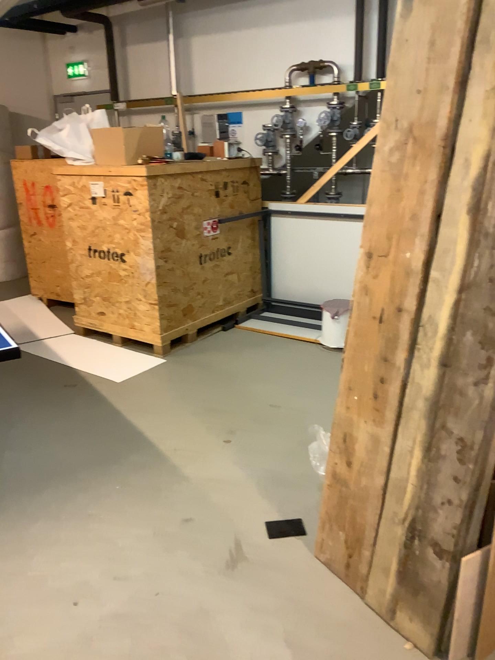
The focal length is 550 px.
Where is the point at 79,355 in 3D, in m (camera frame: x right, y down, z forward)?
(-1.25, 0.25, 4.11)

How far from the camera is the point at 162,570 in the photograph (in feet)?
6.72

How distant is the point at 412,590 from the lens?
171 centimetres

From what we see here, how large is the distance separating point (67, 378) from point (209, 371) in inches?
38.2

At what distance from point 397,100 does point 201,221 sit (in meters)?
2.76

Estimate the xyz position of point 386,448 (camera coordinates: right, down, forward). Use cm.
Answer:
(45, 41, 177)

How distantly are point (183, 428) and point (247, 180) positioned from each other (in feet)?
8.14

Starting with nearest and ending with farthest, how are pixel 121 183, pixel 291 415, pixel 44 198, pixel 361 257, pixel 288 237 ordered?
pixel 361 257
pixel 291 415
pixel 121 183
pixel 44 198
pixel 288 237

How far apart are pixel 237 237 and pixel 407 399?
10.6 ft

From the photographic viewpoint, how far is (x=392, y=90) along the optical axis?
1.72 m

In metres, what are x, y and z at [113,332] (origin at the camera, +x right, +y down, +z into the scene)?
(-1.06, 0.08, 4.36)

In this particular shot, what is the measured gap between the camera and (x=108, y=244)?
163 inches

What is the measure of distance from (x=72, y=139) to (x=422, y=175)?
319 centimetres

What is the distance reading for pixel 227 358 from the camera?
13.2 feet

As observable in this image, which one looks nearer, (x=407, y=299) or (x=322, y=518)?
(x=407, y=299)

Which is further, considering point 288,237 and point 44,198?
point 288,237

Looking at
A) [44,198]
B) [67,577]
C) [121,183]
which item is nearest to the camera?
[67,577]

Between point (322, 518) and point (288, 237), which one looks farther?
point (288, 237)

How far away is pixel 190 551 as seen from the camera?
7.00 ft

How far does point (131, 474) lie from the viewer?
2.65 metres

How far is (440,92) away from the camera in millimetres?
1537

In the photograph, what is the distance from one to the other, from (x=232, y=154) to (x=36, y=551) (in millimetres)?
3616

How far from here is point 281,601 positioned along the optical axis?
1.90 meters
